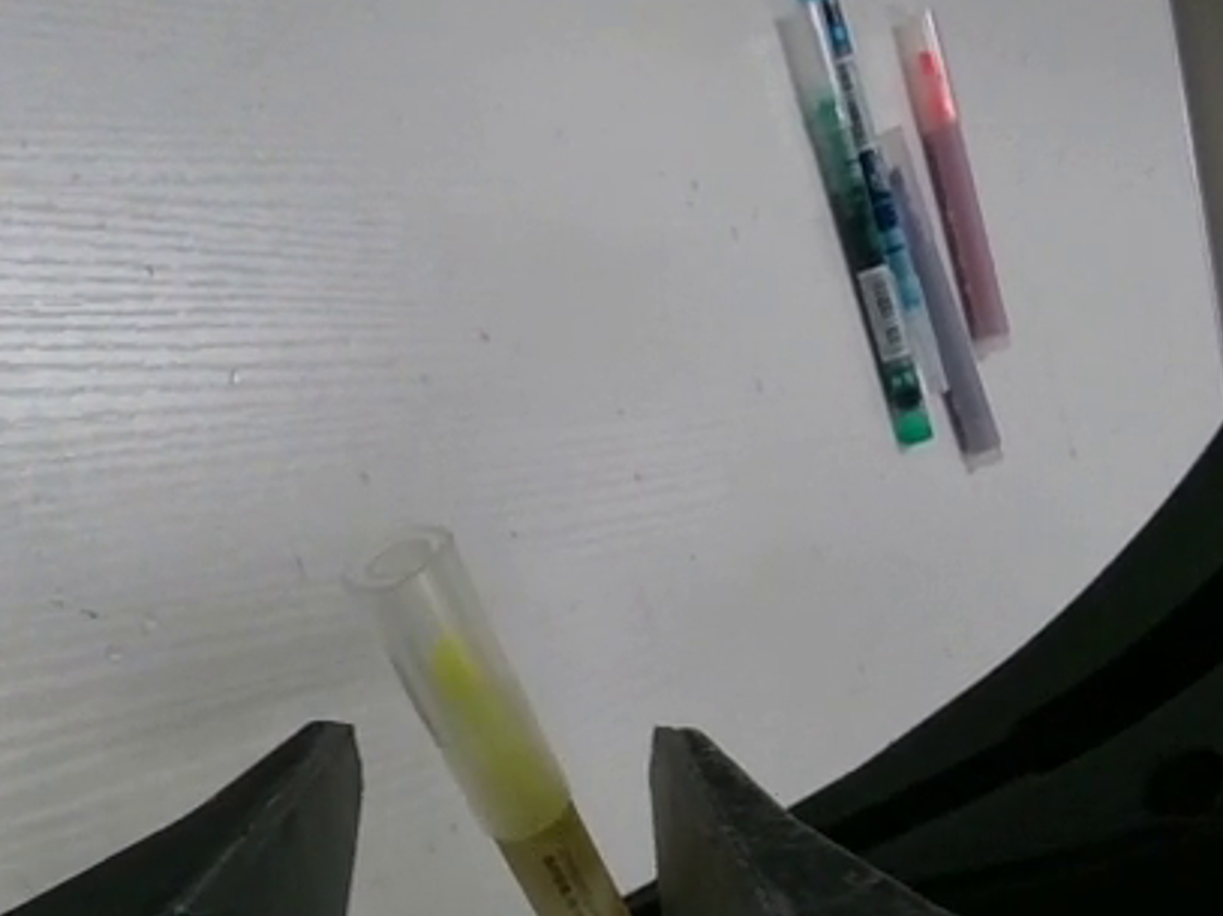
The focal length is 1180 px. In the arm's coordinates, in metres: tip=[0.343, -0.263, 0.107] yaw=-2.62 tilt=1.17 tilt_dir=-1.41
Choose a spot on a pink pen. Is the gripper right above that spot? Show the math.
Pink pen: pixel (936, 109)
Going straight down, the gripper lands at: (500, 748)
Error right in the picture ≈ 0.254 m
Error up in the picture ≈ 0.229 m
Picture right, in the arm's axes = (cos(yaw), sin(yaw)) = (cos(-2.62), sin(-2.62)) = (-0.867, -0.498)
Picture up, in the arm's axes = (-sin(yaw), cos(yaw)) = (0.498, -0.867)
Move = error right · picture right + error up · picture up = 0.254 · (-0.867, -0.498) + 0.229 · (0.498, -0.867) = (-0.106, -0.325) m
Target = tip + move = (0.343, -0.263) + (-0.106, -0.325) = (0.237, -0.588) m
Length of the move = √((-0.106)² + (-0.325)²) = 0.342 m
Lined up (within 0.02 m)? 0.342 ≥ 0.02, so no
